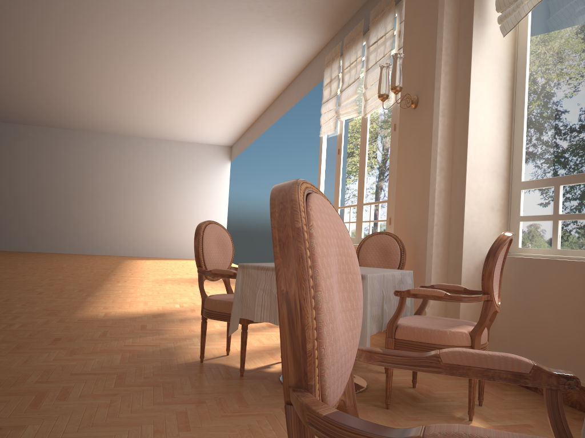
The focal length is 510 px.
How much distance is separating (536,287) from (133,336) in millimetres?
2923

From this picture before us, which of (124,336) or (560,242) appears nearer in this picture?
(560,242)

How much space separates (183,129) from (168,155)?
2075 mm

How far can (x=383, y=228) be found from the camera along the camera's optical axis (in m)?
5.51

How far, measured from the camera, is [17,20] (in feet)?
25.8

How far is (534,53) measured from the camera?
3.43 m

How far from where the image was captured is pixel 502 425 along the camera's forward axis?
2.41 meters

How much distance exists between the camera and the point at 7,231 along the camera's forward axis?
15818mm

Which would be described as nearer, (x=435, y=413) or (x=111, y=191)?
(x=435, y=413)

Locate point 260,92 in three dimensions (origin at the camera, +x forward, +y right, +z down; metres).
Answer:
(10.97, -0.70, -2.89)

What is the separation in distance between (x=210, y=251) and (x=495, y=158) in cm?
208

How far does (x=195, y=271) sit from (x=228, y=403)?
909cm

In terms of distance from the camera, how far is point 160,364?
3173 mm

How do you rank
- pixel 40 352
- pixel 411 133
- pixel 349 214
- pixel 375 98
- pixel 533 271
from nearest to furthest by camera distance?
pixel 533 271 < pixel 40 352 < pixel 411 133 < pixel 375 98 < pixel 349 214

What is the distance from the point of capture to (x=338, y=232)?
2.90 feet

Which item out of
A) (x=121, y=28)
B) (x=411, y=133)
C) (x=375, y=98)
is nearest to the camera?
(x=411, y=133)

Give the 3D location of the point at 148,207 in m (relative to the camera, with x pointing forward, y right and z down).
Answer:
(16.98, -4.82, -0.58)

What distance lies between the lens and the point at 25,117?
14.8m

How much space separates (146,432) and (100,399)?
1.63 ft

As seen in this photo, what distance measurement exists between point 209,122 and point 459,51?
441 inches

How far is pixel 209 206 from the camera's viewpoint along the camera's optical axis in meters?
17.5

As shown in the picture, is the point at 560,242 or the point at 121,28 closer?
the point at 560,242

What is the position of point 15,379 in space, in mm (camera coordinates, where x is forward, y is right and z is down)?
(2701, -1479, 825)
